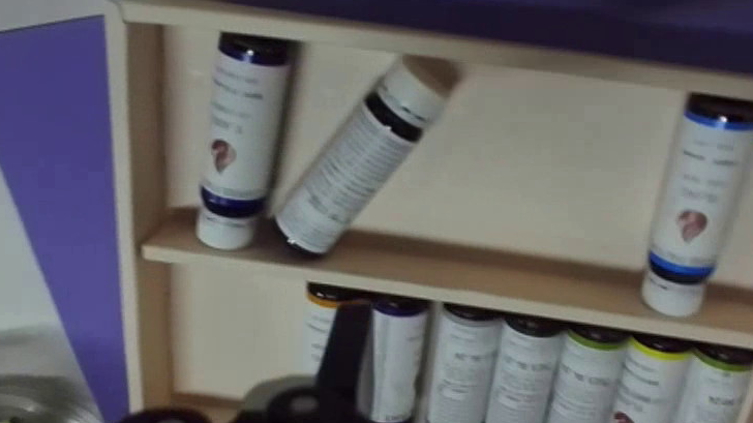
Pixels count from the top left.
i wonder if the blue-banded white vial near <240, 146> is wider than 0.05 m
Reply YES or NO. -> NO.
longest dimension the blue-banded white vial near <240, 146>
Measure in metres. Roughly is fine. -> 0.08 m.
